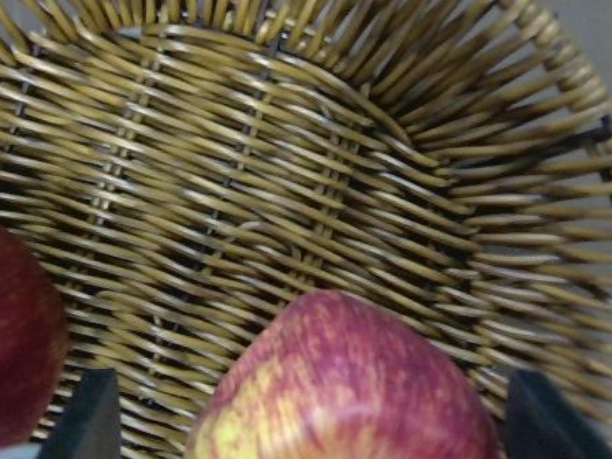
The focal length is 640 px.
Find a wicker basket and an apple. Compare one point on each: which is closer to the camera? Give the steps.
Wicker basket: at (238, 85), depth: about 19.5 cm
Apple: at (342, 409), depth: about 13.5 cm
Compare the depths: 13.5 < 19.5
Closer to the camera: apple
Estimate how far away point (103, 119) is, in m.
0.195
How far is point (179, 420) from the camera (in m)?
0.208
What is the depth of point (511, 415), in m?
0.138
